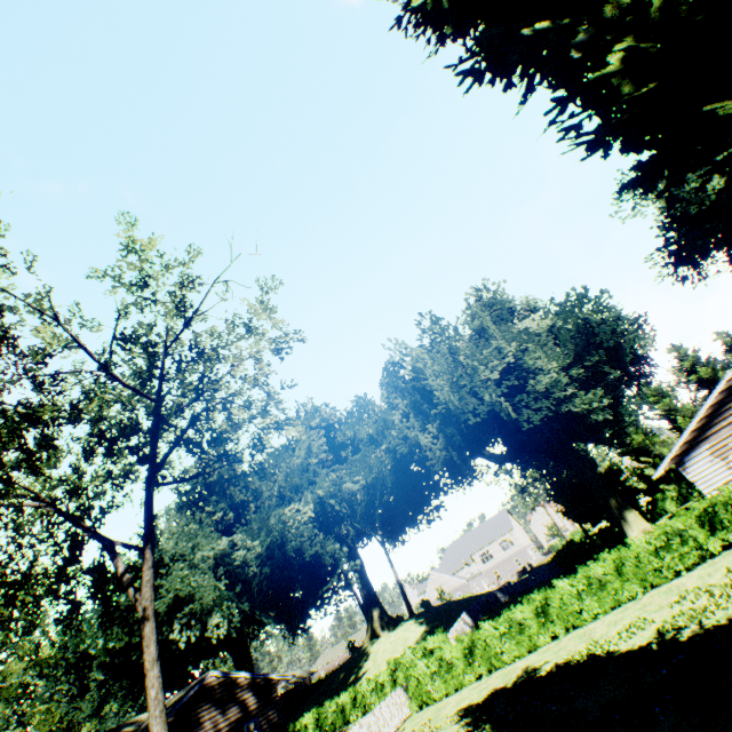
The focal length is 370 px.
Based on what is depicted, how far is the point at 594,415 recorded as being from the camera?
25844mm

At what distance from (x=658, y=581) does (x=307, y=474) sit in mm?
30925

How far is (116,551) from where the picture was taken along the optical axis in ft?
52.0

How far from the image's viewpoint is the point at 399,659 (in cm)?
2722

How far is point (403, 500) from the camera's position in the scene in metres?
47.5

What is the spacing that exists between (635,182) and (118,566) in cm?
2108

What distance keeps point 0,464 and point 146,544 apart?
596cm

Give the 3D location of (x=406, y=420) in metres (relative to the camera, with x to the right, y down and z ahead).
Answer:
(3.76, 5.04, 33.94)

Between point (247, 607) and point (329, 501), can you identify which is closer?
point (247, 607)

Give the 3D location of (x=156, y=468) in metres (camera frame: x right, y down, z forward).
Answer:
(-9.34, 4.55, 16.28)

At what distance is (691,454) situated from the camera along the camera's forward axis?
1983cm

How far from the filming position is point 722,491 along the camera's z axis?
1612cm

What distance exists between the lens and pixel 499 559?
7294 centimetres

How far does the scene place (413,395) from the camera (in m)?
32.5

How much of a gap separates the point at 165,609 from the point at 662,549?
32510 mm

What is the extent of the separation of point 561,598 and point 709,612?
879cm

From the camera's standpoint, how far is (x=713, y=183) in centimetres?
2258

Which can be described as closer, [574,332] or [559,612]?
[559,612]

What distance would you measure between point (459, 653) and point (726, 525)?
46.0ft

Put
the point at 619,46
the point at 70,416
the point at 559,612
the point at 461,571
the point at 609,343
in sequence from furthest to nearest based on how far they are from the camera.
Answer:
1. the point at 461,571
2. the point at 609,343
3. the point at 559,612
4. the point at 70,416
5. the point at 619,46

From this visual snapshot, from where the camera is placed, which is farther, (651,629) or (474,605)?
(474,605)

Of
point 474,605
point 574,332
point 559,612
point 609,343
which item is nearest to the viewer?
point 559,612

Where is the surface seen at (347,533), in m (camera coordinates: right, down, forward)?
(-2.10, 18.66, 40.75)
